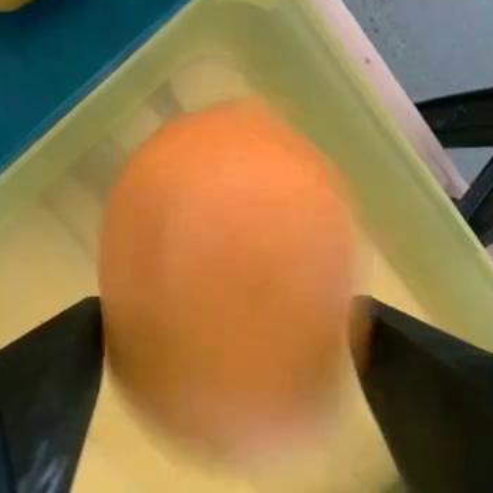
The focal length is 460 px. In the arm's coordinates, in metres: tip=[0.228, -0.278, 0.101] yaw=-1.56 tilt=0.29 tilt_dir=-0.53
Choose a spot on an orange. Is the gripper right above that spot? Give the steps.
Orange: pixel (225, 272)
Going straight down, the gripper lands at: (231, 320)
Offset right in the image ≈ -0.004 m
Offset up in the image ≈ 0.014 m
Image right, in the arm's axes = (cos(yaw), sin(yaw)) = (cos(-1.56), sin(-1.56)) = (0.011, -1.000)
Image up, in the arm's axes = (-sin(yaw), cos(yaw)) = (1.000, 0.011)
Move = offset right × image right + offset up × image up = -0.004 × (0.011, -1.000) + 0.014 × (1.000, 0.011) = (0.014, 0.004) m
New position = tip + move = (0.228, -0.278) + (0.014, 0.004) = (0.242, -0.274) m
Distance to move = √(0.014² + 0.004²) = 0.015 m
Lined up (within 0.02 m)? 0.015 < 0.02, so yes
